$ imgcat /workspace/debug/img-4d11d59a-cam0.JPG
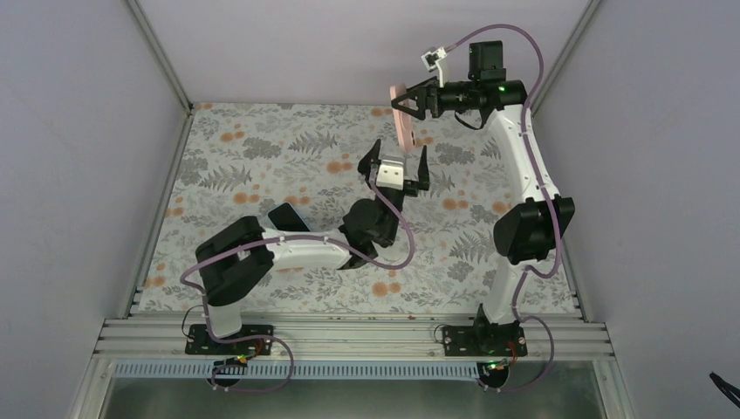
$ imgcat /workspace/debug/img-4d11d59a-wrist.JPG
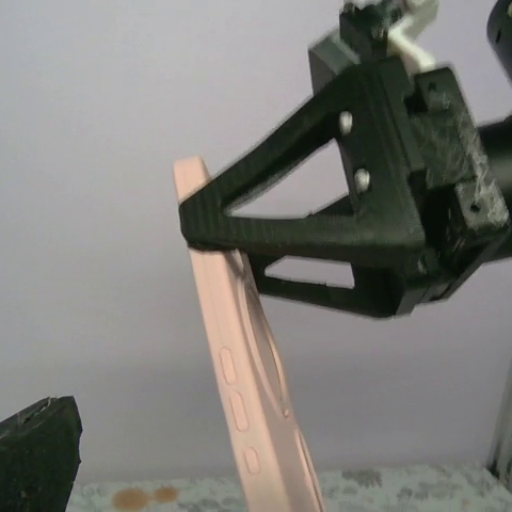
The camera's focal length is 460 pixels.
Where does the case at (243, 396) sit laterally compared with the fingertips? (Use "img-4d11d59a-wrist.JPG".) Left: 0.015 m.
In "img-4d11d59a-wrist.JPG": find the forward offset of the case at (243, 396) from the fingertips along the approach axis About 0.035 m.
